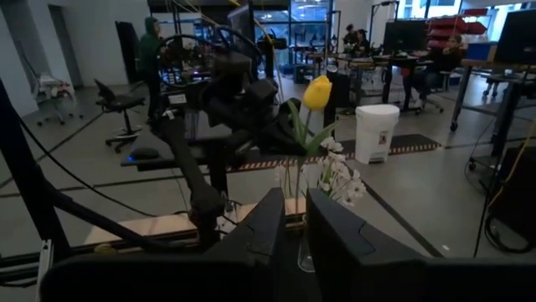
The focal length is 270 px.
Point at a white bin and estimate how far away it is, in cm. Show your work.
Pixel: (377, 117)
Edge pixels: (376, 161), (377, 105)
Size in the image = sqrt((377 - 376)**2 + (161 - 105)**2) = 56 px
Actual size ~ 62.9 cm
Distance = focal length * actual size / size in the image = 270 * 62.9 / 56 = 303.3 cm
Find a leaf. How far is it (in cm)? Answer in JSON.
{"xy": [313, 149], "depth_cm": 45.8}
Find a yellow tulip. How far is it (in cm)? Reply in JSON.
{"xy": [319, 89], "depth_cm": 38.9}
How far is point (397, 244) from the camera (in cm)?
6.2
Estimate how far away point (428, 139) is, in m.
3.675
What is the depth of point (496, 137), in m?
2.930
